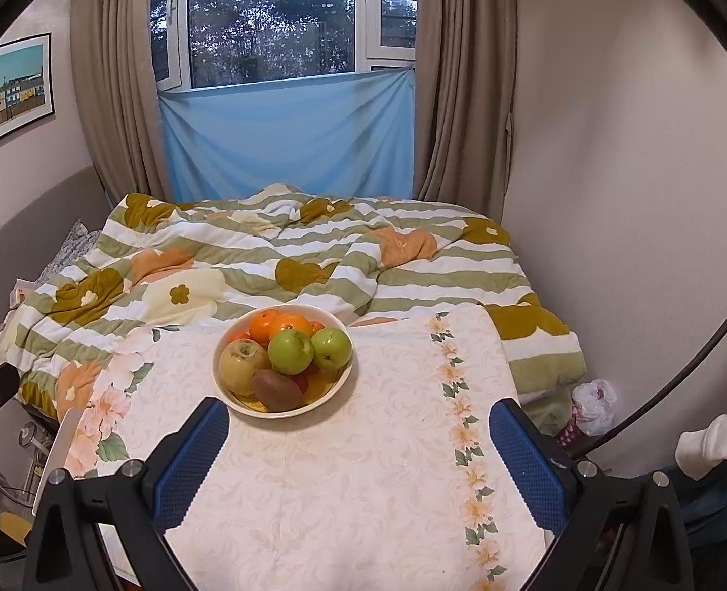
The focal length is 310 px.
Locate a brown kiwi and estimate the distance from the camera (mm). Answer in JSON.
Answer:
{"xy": [278, 390], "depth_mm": 330}

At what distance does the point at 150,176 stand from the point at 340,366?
5.088ft

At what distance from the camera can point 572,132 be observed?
2.444 ft

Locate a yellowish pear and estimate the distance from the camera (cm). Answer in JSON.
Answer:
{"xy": [244, 365], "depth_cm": 35.0}

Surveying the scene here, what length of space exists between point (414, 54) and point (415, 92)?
0.787ft

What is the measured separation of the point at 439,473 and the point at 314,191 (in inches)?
59.96

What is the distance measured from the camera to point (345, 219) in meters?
1.16

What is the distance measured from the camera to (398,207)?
1.29m

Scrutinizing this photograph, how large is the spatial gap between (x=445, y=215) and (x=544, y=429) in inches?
35.09

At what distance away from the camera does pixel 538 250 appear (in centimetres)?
106.4

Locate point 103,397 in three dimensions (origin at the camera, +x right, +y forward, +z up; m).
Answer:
(-0.420, 0.348, -0.157)

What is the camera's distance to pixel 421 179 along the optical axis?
1446 millimetres

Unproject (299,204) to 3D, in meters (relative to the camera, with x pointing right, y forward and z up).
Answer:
(-0.268, 1.269, 0.390)

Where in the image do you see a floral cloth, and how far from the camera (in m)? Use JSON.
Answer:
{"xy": [357, 499], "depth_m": 0.282}

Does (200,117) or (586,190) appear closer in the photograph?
(586,190)

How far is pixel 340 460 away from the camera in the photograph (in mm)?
319

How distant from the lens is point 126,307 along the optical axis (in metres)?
0.78

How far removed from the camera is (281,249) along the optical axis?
1.04 metres

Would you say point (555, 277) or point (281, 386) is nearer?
point (281, 386)

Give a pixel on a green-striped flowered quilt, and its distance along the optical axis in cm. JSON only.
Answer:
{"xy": [305, 251], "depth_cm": 101.7}

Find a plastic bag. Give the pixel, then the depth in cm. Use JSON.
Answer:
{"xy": [595, 405], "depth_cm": 62.1}

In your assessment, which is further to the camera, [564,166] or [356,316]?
[564,166]

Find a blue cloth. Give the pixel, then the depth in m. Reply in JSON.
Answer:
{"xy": [288, 135], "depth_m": 1.388}
